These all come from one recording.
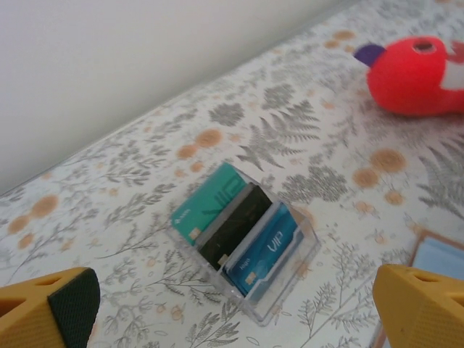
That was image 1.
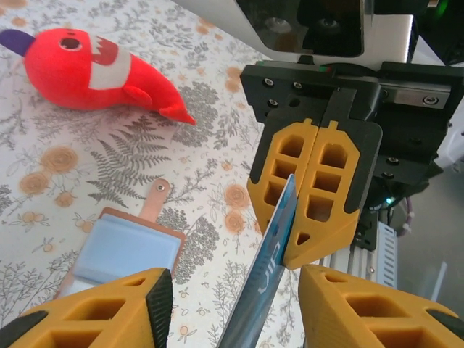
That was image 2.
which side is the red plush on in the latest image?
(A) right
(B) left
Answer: B
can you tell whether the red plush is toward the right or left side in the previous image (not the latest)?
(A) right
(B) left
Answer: A
